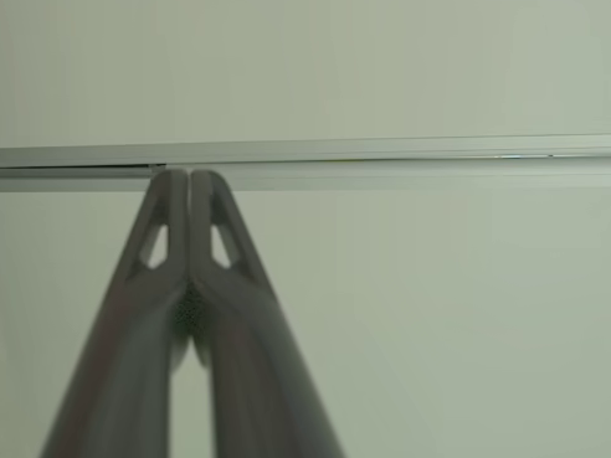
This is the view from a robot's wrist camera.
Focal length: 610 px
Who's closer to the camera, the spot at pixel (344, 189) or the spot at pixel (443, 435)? The spot at pixel (344, 189)
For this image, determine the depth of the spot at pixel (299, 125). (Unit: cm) 73.2 cm
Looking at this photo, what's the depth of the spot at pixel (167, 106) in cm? 69.3 cm
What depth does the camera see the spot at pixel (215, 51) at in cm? 66.6 cm
